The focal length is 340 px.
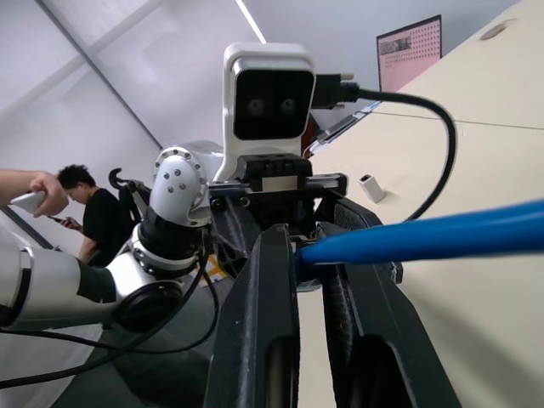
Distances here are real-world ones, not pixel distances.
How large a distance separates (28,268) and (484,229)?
0.325 m

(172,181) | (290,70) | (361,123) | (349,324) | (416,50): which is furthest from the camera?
(416,50)

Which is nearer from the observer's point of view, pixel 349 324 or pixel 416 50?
pixel 349 324

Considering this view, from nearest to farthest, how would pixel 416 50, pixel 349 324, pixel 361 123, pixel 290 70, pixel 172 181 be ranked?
pixel 349 324 → pixel 290 70 → pixel 172 181 → pixel 361 123 → pixel 416 50

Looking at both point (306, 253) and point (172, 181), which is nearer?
point (306, 253)

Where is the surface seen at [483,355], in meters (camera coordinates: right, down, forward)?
(0.142, 0.098, 0.219)

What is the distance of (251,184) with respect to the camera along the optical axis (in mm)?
172

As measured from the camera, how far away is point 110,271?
340 mm

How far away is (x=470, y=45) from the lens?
0.684 m

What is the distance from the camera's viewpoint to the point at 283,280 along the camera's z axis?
0.223 ft

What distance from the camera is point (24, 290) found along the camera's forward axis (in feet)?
0.875

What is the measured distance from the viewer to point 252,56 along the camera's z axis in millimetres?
160

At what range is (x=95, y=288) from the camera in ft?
1.015

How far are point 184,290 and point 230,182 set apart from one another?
0.219 metres

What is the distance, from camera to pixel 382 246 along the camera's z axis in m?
0.057

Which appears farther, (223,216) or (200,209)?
(200,209)

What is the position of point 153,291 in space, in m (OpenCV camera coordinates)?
(-0.109, 0.082, 0.322)

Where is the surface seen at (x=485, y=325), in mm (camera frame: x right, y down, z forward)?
(152, 83, 231)

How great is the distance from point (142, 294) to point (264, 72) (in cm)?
24.8

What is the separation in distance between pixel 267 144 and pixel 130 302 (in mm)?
224

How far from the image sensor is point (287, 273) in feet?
0.230

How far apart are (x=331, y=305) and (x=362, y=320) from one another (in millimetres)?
13
